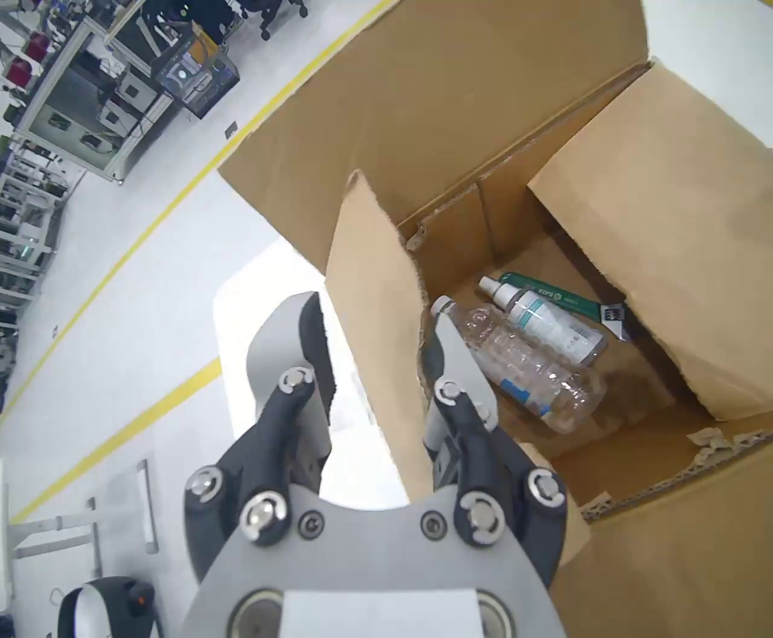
Would a ruler show the white spray bottle at x=544, y=320 as wider than 2 cm?
A) No B) Yes
Answer: B) Yes
The white spray bottle at x=544, y=320 — depth?
A) 43 cm B) 27 cm
Answer: B) 27 cm
Based on this photo, what's the distance between the green-handled wrench at x=570, y=301 and the white spray bottle at x=544, y=320?
A) 11 cm B) 6 cm
Answer: B) 6 cm
Check the length of the white spray bottle at x=544, y=320.
A) 94 cm B) 13 cm C) 49 cm D) 26 cm
Answer: B) 13 cm
